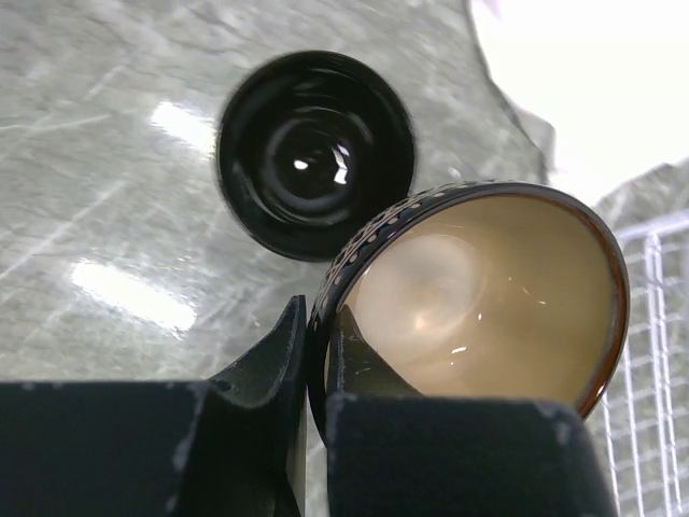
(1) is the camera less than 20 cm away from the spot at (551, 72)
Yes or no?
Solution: No
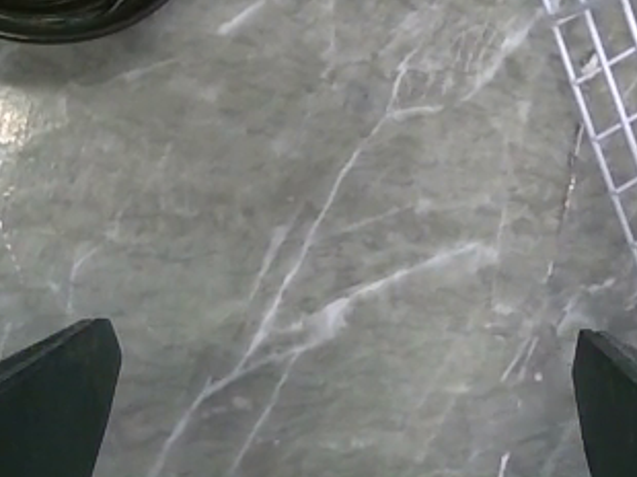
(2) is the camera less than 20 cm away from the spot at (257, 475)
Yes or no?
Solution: No
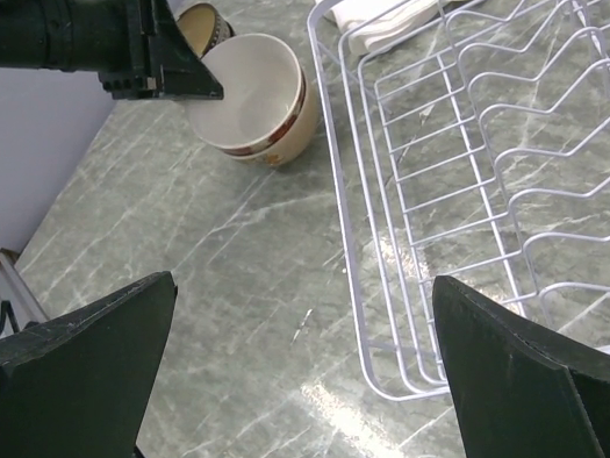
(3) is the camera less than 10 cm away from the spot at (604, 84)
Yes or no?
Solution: No
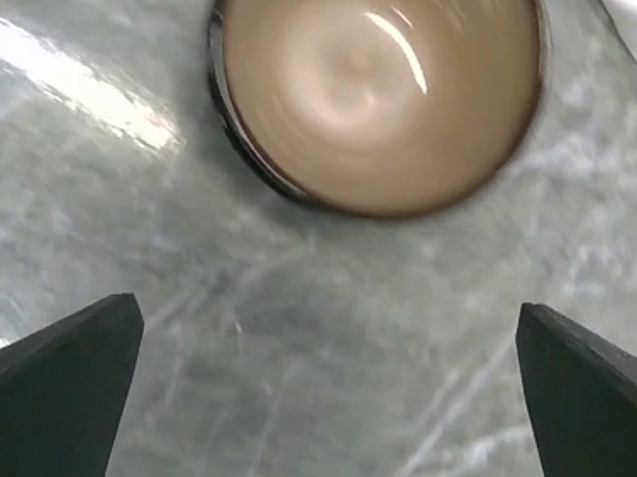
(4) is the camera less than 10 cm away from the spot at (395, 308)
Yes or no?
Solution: No
